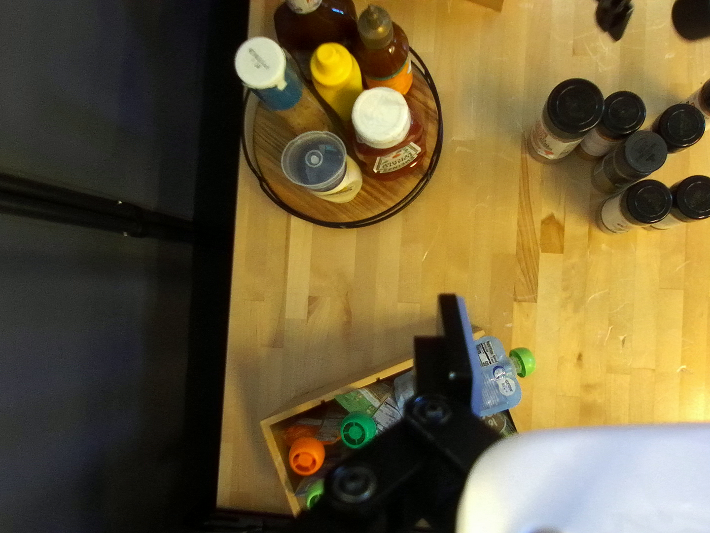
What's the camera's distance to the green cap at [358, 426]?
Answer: 47.8 centimetres
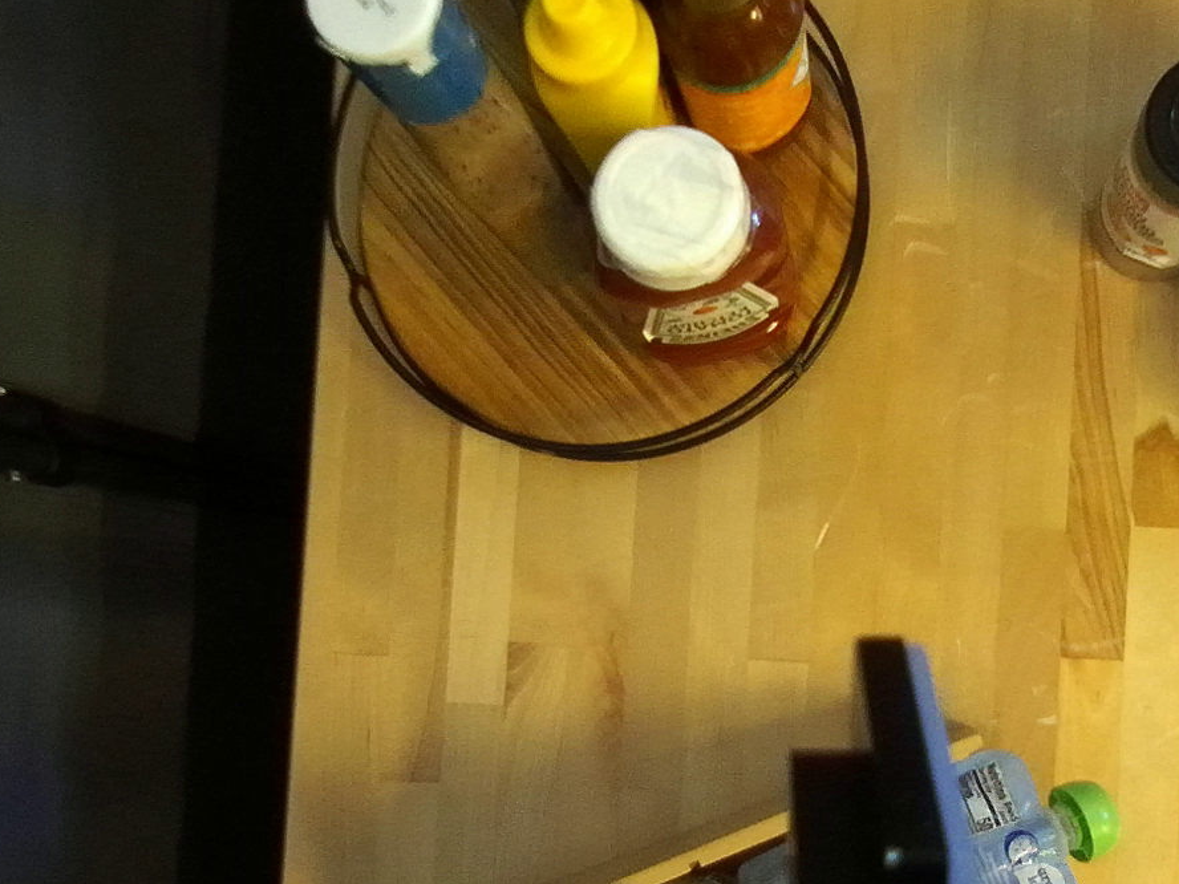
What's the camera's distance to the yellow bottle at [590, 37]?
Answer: 48.2 centimetres
